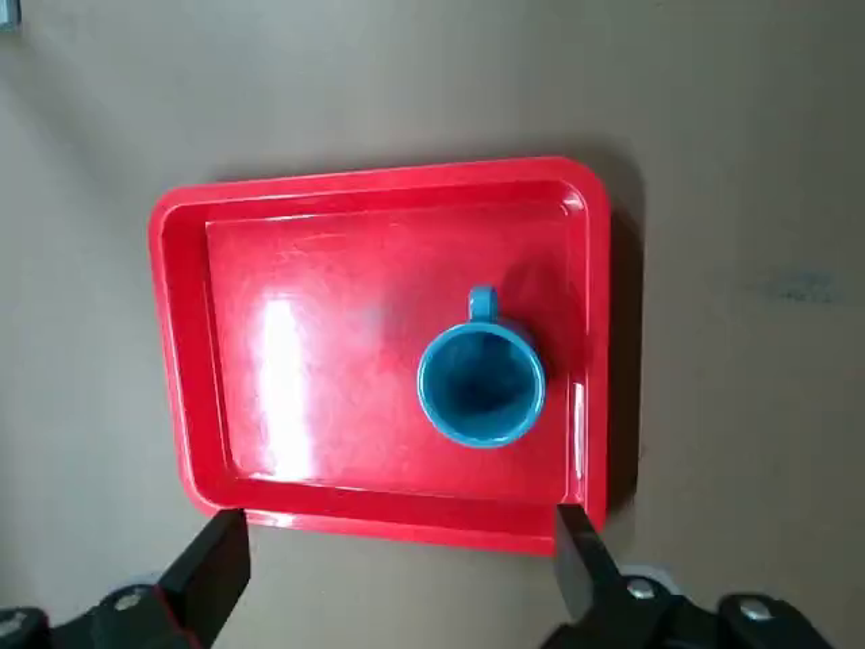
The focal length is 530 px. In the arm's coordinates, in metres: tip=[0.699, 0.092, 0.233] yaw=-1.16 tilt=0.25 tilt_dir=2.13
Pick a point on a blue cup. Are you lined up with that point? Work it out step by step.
Blue cup: pixel (479, 383)
Going straight down, the gripper lands at: (501, 358)
Error right in the image ≈ -0.016 m
Error up in the image ≈ -0.019 m
Image right, in the arm's axes = (cos(yaw), sin(yaw)) = (cos(-1.16), sin(-1.16)) = (0.399, -0.917)
Image up, in the arm's axes = (-sin(yaw), cos(yaw)) = (0.917, 0.399)
Move = error right · image right + error up · image up = -0.016 · (0.399, -0.917) + (-0.019) · (0.917, 0.399) = (-0.024, 0.007) m
Goal = tip + move = (0.699, 0.092) + (-0.024, 0.007) = (0.675, 0.099) m
Length of the move = √((-0.024)² + 0.007²) = 0.025 m
Lined up (within 0.02 m)? 0.025 ≥ 0.02, so no
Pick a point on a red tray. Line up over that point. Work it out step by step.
Red tray: pixel (312, 365)
Going straight down, the gripper lands at: (501, 358)
Error right in the image ≈ -0.148 m
Error up in the image ≈ -0.014 m
Image right, in the arm's axes = (cos(yaw), sin(yaw)) = (cos(-1.16), sin(-1.16)) = (0.399, -0.917)
Image up, in the arm's axes = (-sin(yaw), cos(yaw)) = (0.917, 0.399)
Move = error right · image right + error up · image up = -0.148 · (0.399, -0.917) + (-0.014) · (0.917, 0.399) = (-0.072, 0.130) m
Goal = tip + move = (0.699, 0.092) + (-0.072, 0.130) = (0.627, 0.222) m
Length of the move = √((-0.072)² + 0.130²) = 0.149 m
Lined up before the move (within 0.02 m)? 0.149 ≥ 0.02, so no
